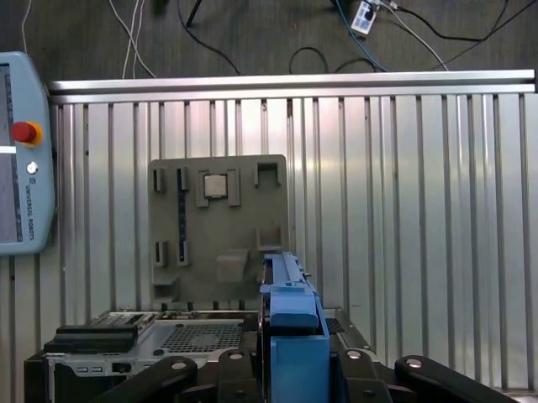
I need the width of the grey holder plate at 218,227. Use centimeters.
About 21.2 cm
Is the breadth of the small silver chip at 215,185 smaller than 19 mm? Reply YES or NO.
NO
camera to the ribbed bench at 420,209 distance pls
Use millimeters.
About 514 mm
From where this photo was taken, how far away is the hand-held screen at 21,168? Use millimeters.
About 480 mm
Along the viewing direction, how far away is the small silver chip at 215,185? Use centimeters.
About 49.8 cm
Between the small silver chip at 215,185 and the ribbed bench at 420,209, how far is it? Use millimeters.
About 316 mm
